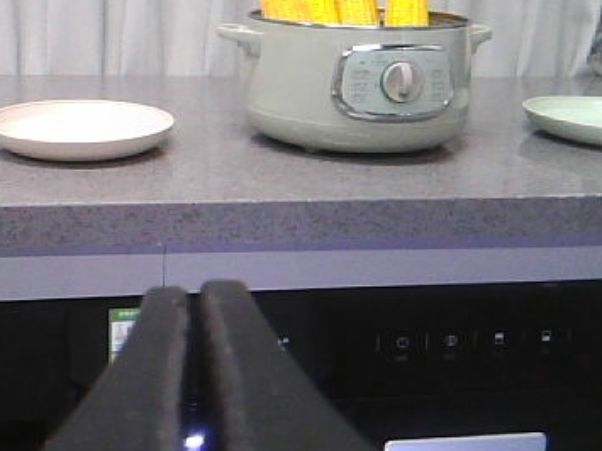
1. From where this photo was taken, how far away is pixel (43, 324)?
714 mm
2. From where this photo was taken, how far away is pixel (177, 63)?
1313 mm
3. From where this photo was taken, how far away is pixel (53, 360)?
729 mm
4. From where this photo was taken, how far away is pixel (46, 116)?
896 mm
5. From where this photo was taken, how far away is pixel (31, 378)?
730 mm
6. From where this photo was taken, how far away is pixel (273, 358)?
91 mm
